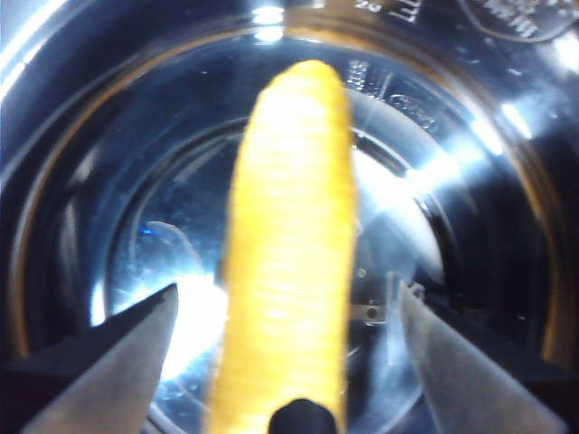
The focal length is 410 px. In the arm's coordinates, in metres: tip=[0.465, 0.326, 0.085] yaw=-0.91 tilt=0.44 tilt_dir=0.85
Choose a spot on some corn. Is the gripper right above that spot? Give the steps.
Corn: at (290, 262)
Spot straight below the gripper: (296, 294)
Error right in the image ≈ 0.001 m
Error up in the image ≈ 0.013 m
Image right, in the arm's axes = (cos(yaw), sin(yaw)) = (cos(-0.91), sin(-0.91)) = (0.614, -0.790)
Image up, in the arm's axes = (-sin(yaw), cos(yaw)) = (0.790, 0.614)
Move = error right * image right + error up * image up = 0.001 * (0.614, -0.790) + 0.013 * (0.790, 0.614) = (0.011, 0.007) m
Target = tip + move = (0.465, 0.326) + (0.011, 0.007) = (0.476, 0.333) m
Length of the move = sqrt(0.011^2 + 0.007^2) = 0.013 m
Lined up (within 0.02 m)? 0.013 < 0.02, so yes
